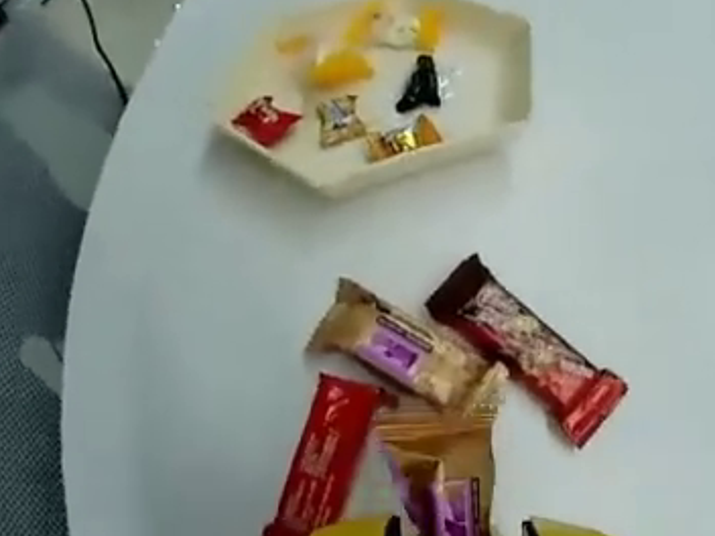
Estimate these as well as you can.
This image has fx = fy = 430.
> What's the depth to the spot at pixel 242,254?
23cm.
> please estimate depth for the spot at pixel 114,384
21cm.
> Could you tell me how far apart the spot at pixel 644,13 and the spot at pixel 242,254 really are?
44cm.
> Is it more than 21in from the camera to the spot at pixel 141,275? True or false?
False.
